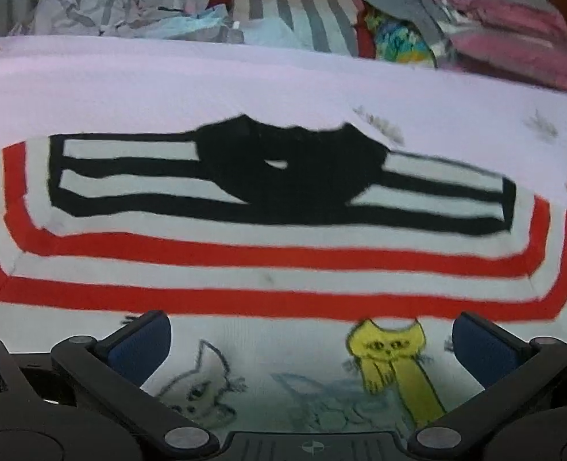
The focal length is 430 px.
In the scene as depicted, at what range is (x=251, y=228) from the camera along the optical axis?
0.289 metres

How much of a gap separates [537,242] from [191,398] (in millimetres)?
281

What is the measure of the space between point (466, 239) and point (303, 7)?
1.364 meters

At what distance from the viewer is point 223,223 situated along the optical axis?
0.289 meters

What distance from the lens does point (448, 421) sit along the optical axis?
66mm

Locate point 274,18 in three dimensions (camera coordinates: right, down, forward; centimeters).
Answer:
(-3.9, -68.9, 128.3)

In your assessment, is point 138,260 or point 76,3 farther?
point 76,3

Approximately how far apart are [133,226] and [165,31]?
837mm

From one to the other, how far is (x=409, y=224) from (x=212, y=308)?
155mm

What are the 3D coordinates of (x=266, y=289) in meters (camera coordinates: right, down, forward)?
(-0.010, 0.035, 0.257)

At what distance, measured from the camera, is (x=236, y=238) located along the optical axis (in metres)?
0.282

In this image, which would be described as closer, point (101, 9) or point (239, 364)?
point (239, 364)

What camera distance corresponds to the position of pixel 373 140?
0.363 m

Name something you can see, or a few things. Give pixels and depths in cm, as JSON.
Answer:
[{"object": "pale pink flowered sheet", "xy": [153, 89], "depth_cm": 39.2}]

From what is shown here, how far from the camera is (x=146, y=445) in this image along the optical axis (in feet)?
0.212

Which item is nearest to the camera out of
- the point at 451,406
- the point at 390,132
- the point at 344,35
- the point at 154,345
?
the point at 154,345

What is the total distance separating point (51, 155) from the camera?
30.3cm

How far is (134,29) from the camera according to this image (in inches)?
40.60
